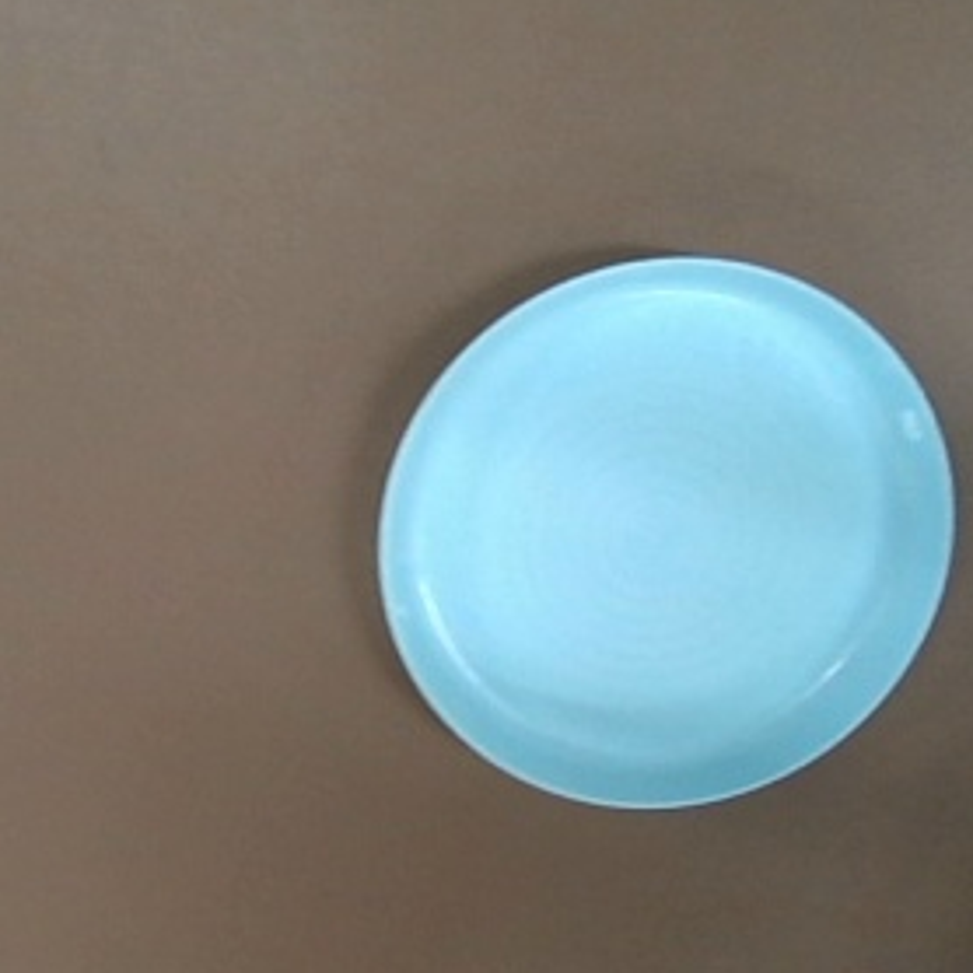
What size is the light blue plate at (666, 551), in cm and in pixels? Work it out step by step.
Physical size ≈ 18.5 cm
Opposite edges: (383, 533), (950, 533)
Apparent size = 950 - 383 = 567 px
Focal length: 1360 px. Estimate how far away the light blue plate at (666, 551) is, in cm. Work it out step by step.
Distance = focal length · physical size / apparent size = 1360 · 18.5 / 567 = 44.4 cm
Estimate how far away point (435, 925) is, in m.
0.52
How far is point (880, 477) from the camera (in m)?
0.44
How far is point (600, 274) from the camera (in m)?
0.42
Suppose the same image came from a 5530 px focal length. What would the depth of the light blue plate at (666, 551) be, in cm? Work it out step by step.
Distance = focal length · physical size / apparent size = 5530 · 18.5 / 567 = 180.4 cm
